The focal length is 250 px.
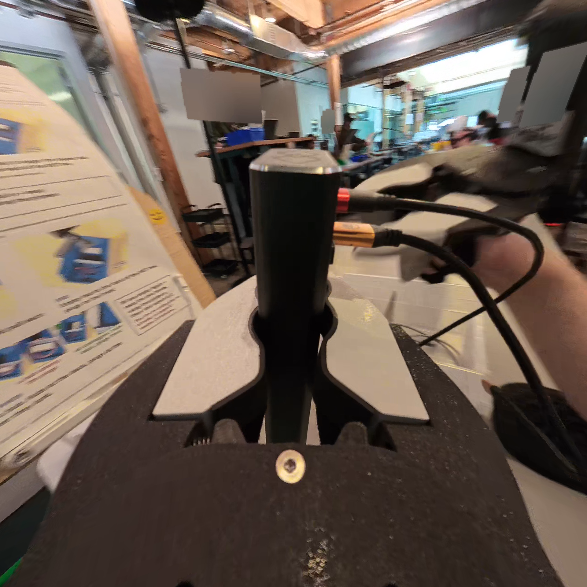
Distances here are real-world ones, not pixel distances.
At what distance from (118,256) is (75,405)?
17.8 cm

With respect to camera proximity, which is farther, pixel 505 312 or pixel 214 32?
pixel 214 32

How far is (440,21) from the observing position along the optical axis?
14.145 feet

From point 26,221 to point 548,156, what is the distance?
18.46 inches

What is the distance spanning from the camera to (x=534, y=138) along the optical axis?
0.561 feet

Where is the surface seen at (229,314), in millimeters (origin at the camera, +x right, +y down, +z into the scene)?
(-25, 8, 96)

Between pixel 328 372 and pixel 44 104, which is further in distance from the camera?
pixel 44 104

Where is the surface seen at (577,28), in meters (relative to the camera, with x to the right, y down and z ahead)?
(0.144, -0.134, 0.124)

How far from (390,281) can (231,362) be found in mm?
480

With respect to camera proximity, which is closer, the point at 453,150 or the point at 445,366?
the point at 453,150

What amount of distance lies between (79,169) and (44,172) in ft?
0.114

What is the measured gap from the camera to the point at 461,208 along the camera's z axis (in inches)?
5.10

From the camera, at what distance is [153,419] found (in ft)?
0.200

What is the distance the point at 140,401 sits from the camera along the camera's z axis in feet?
0.213

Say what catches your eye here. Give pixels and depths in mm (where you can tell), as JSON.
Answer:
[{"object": "clear tray", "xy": [397, 305]}, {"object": "gold plug", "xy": [354, 234], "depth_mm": 96}, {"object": "black hub", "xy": [293, 238], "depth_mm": 71}, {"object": "red plug", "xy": [343, 200]}]

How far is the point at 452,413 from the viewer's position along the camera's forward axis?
6.3cm

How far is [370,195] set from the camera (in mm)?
112

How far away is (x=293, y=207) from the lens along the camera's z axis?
6.6 centimetres
